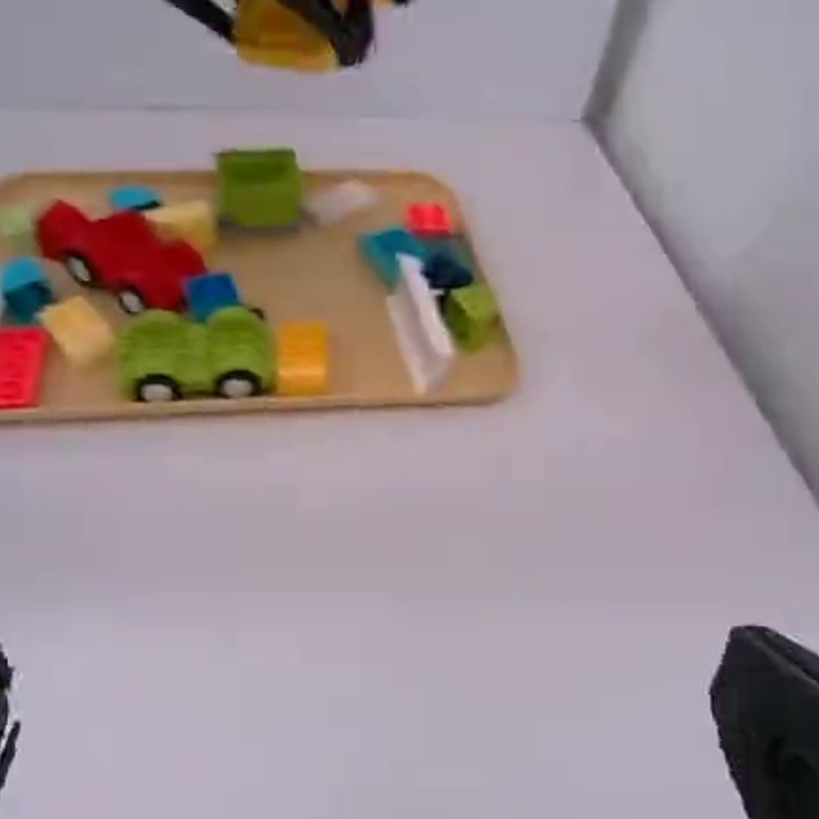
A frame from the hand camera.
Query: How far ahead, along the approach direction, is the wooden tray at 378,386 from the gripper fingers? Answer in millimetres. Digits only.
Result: 376
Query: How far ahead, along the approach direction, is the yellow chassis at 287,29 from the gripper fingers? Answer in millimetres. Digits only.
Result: 294
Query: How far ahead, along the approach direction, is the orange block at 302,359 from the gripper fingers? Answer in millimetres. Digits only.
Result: 369
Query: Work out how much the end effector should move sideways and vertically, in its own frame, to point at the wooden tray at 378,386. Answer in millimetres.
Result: 9 to the right, 135 down
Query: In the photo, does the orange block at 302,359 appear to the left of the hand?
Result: yes
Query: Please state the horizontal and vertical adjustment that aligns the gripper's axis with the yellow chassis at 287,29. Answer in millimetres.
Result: 34 to the left, 76 up
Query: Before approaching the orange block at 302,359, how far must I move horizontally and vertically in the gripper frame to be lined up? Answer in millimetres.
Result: 40 to the left, 113 down
